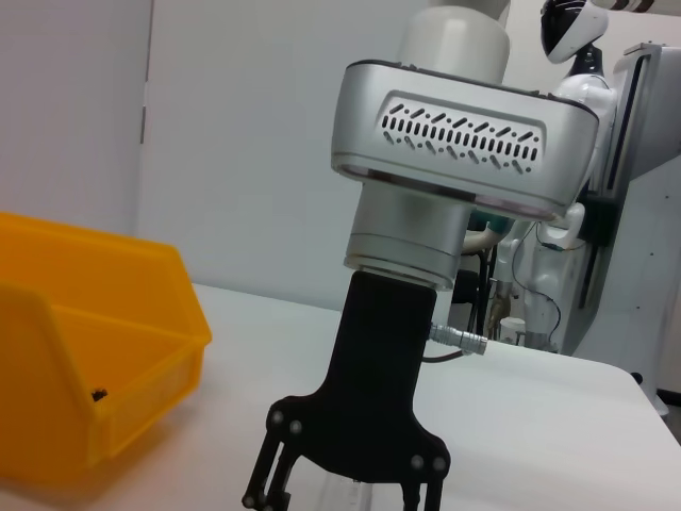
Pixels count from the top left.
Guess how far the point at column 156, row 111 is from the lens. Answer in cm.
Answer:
approx. 77.7 centimeters
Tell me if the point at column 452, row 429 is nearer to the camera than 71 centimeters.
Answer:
yes
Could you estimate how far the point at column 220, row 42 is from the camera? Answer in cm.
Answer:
approx. 74.8 centimeters
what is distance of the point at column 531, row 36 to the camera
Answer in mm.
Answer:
approx. 2347 millimeters
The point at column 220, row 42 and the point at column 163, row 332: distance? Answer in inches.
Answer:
approx. 16.4 inches
